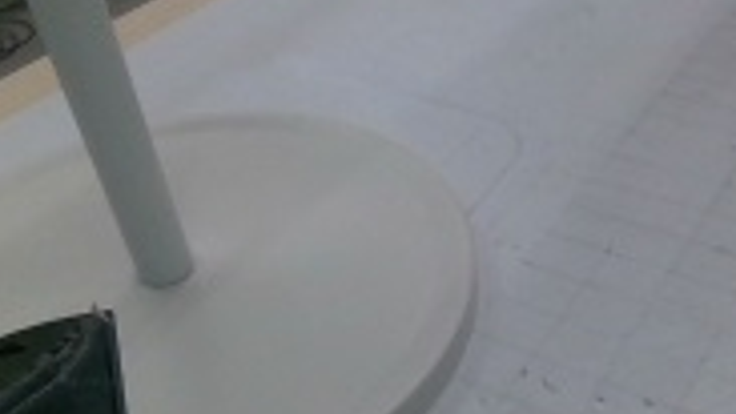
Which of these is closer to the viewer: pixel 70,162 or pixel 319,42?
(A) pixel 70,162
(B) pixel 319,42

A

Which of these is closer to the viewer: pixel 66,207 or pixel 86,303?
(A) pixel 66,207
(B) pixel 86,303

B

Report the depth value at pixel 500,331.
(A) 28.3cm
(B) 58.8cm

A

Guess how far pixel 154,311 is from the lens.
(A) 29.4cm
(B) 20.0cm
(C) 43.2cm

A

In this picture, how far from the camera is pixel 693,223?
(A) 31.8cm
(B) 9.1cm
(C) 17.0cm

A

